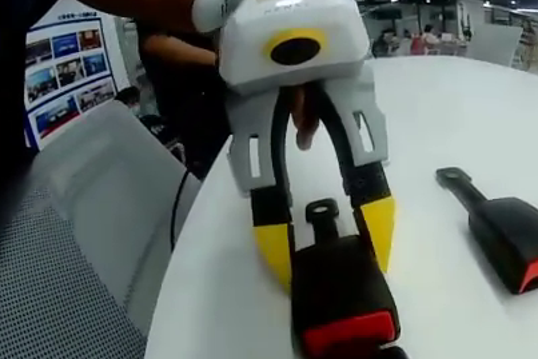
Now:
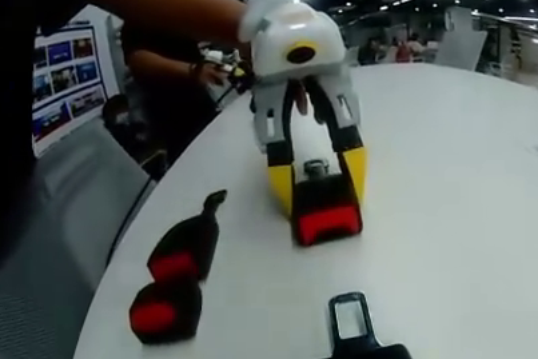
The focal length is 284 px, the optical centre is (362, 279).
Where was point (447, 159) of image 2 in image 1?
out of view
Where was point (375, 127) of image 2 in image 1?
[472, 127]
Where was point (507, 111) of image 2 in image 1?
out of view
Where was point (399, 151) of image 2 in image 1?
[524, 162]
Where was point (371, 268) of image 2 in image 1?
out of view
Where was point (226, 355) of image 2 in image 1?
out of view
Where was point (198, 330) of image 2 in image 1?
out of view
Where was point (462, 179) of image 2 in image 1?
out of view
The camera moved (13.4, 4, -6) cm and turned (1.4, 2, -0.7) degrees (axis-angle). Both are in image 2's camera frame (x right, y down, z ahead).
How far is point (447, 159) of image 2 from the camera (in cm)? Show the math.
Same point in image 1: out of view, so can't triangulate
Estimated depth ~ 31.7 cm
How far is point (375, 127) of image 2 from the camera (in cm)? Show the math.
Same point in image 1: (472, 127)
Lens distortion: too large to triangulate
Estimated depth ~ 43.2 cm
